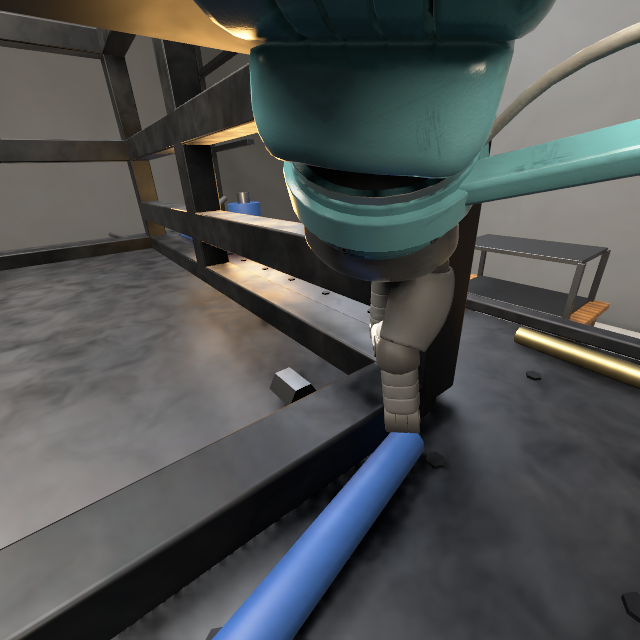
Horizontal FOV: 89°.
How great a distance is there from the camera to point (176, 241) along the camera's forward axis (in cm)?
104.9

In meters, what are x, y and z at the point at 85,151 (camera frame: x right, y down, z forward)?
(-0.722, -0.519, 0.990)

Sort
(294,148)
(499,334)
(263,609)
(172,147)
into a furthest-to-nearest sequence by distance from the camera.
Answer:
(172,147)
(499,334)
(263,609)
(294,148)

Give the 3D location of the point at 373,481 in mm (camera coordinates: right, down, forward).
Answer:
(37, 113, 225)

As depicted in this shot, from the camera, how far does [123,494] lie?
209 millimetres

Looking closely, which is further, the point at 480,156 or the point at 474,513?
the point at 474,513

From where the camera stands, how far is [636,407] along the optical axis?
32.2 centimetres

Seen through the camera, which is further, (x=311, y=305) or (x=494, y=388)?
(x=311, y=305)

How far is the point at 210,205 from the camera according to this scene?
69.9 centimetres

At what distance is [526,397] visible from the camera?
0.343 meters

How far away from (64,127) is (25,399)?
11.440ft

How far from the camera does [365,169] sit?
8.0cm

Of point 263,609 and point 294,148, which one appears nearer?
point 294,148

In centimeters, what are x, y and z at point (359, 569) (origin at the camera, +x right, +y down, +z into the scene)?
(2.5, 15.6, 20.1)

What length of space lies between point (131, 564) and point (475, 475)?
24.2 centimetres

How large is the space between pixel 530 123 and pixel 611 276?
1.230 m

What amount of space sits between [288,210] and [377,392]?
4317 mm

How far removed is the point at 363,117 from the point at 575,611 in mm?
267

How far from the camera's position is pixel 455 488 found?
0.249 meters

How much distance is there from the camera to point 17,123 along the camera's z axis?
8.498 ft

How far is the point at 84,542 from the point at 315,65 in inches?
9.88

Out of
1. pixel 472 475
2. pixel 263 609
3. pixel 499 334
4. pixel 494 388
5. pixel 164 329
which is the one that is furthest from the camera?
pixel 164 329

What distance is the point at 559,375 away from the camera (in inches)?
14.78
